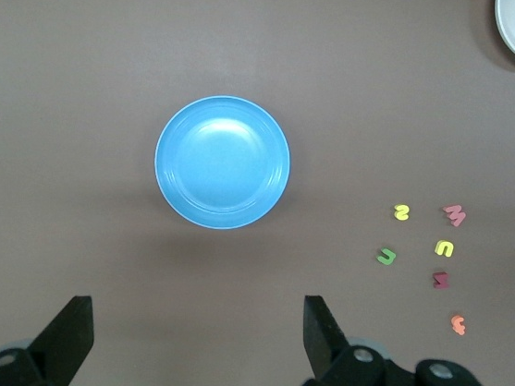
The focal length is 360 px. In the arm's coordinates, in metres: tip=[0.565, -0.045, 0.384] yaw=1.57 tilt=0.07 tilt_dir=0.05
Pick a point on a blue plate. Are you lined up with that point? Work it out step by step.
Blue plate: at (222, 152)
Where the gripper would land: (214, 169)
Gap right in the image ≈ 0.012 m
Gap up in the image ≈ 0.025 m
Image right, in the arm's axes = (cos(yaw), sin(yaw)) = (cos(1.57), sin(1.57)) = (0.001, 1.000)
Image up, in the arm's axes = (-sin(yaw), cos(yaw)) = (-1.000, 0.001)
Move = gap right × image right + gap up × image up = 0.012 × (0.001, 1.000) + 0.025 × (-1.000, 0.001) = (-0.025, 0.012) m
Target = tip + move = (0.565, -0.045) + (-0.025, 0.012) = (0.540, -0.033) m
Length of the move = √((-0.025)² + 0.012²) = 0.028 m
Lined up (within 0.02 m)? 0.028 ≥ 0.02, so no
